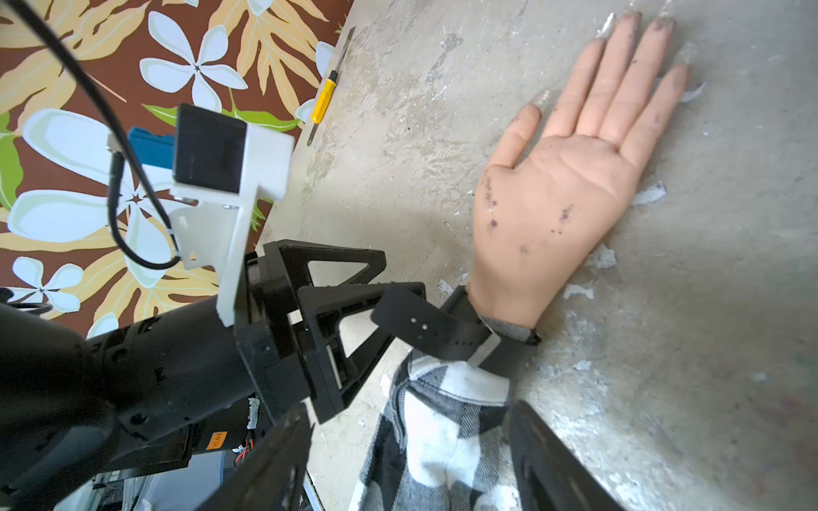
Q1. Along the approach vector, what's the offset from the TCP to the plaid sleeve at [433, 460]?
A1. 0.028 meters.

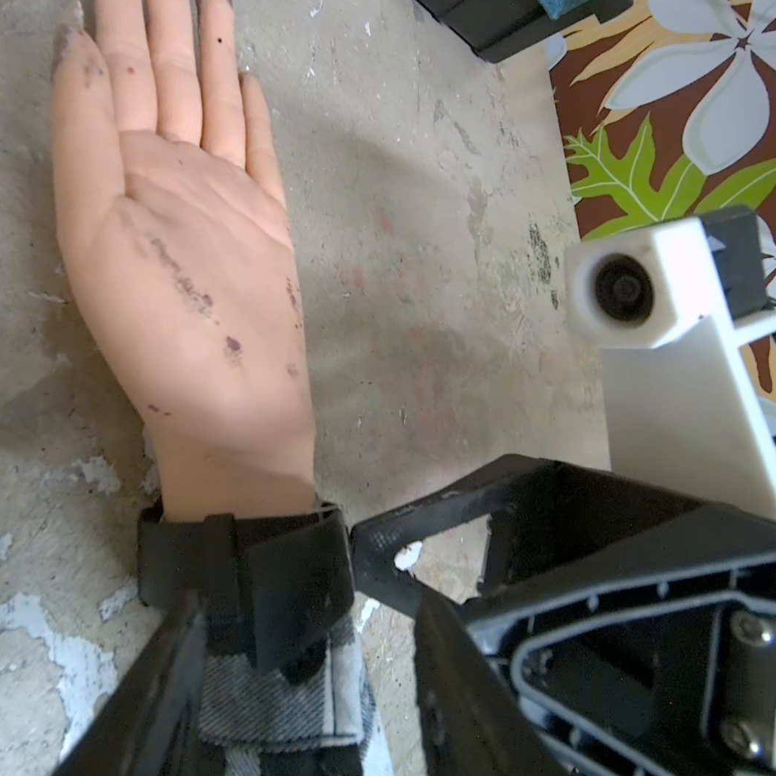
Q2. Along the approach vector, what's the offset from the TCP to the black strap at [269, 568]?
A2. 0.021 meters.

